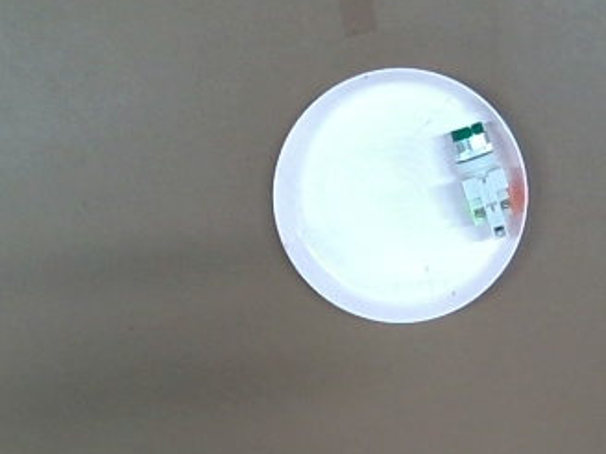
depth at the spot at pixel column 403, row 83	0.521 m
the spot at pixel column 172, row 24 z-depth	0.542 m
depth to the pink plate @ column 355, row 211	0.541 m
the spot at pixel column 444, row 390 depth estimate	0.553 m
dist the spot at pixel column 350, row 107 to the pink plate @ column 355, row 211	0.076 m
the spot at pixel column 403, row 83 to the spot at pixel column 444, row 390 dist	0.237 m
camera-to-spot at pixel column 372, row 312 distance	0.543 m
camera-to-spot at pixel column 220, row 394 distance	0.581 m
